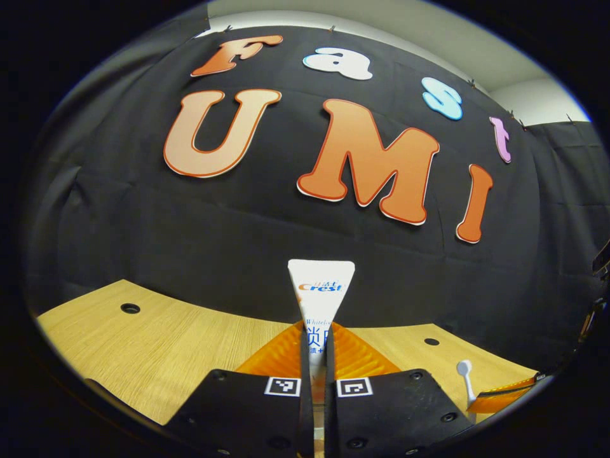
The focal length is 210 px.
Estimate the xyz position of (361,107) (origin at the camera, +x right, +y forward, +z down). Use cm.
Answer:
(15.9, 47.7, -40.1)

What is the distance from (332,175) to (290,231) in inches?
7.50

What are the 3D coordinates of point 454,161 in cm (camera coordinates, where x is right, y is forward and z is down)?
(53.0, 54.7, -28.1)

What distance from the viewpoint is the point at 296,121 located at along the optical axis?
46.3cm

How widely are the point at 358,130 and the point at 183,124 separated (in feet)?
1.623

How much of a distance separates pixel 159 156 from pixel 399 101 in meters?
0.774

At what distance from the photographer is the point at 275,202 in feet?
1.604

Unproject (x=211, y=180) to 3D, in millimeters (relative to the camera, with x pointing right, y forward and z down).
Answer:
(-237, 466, -141)

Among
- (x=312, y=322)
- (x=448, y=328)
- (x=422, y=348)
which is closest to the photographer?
(x=312, y=322)

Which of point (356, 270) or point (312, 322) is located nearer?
point (312, 322)

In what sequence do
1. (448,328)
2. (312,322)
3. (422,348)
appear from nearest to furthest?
(312,322), (422,348), (448,328)

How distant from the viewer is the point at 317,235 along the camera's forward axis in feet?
1.679

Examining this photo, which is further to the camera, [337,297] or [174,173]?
[174,173]

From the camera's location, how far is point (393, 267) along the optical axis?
553 millimetres

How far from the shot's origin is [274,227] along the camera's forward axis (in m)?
0.498

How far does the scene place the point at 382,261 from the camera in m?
0.545

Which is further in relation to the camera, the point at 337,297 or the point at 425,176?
the point at 425,176

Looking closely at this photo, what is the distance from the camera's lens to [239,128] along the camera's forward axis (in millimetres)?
449

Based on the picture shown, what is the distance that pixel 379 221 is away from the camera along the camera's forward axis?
0.526 meters

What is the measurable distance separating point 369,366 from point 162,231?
58.6cm

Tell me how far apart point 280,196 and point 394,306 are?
529mm

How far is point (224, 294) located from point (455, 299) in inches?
33.47

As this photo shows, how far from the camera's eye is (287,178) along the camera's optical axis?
19.01 inches
